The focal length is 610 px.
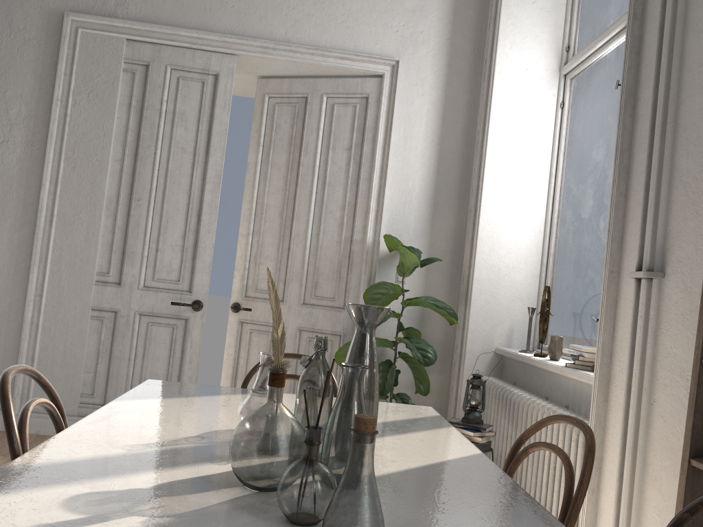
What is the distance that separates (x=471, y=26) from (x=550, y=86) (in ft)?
2.64

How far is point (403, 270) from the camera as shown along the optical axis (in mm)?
4055

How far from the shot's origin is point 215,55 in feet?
14.4

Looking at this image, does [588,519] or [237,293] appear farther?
[237,293]

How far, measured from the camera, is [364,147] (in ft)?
14.7

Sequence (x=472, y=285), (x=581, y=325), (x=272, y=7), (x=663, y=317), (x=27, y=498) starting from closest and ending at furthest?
(x=27, y=498) < (x=663, y=317) < (x=581, y=325) < (x=472, y=285) < (x=272, y=7)

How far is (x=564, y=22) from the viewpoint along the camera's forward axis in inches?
166

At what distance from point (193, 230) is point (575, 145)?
8.75 ft

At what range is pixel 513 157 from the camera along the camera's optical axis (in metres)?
4.16

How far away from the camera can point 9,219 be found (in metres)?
4.22

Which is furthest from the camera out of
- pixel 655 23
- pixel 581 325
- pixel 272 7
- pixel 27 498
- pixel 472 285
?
pixel 272 7

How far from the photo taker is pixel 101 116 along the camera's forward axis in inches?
169

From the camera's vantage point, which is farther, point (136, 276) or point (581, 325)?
point (136, 276)

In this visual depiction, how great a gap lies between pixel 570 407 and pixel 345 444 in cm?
216

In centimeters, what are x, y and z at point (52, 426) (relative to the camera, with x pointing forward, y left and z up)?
(417, 205, -108)

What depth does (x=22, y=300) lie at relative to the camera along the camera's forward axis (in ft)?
13.8

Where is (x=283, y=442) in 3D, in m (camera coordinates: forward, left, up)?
(1.17, 0.13, -0.33)

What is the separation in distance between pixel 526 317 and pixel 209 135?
2571 millimetres

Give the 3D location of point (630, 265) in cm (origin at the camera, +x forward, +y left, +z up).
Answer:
(216, -99, 1)

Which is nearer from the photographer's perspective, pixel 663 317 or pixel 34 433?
pixel 663 317

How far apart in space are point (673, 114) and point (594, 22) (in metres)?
2.20

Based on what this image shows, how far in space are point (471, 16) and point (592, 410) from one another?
3.31m

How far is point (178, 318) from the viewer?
14.2ft
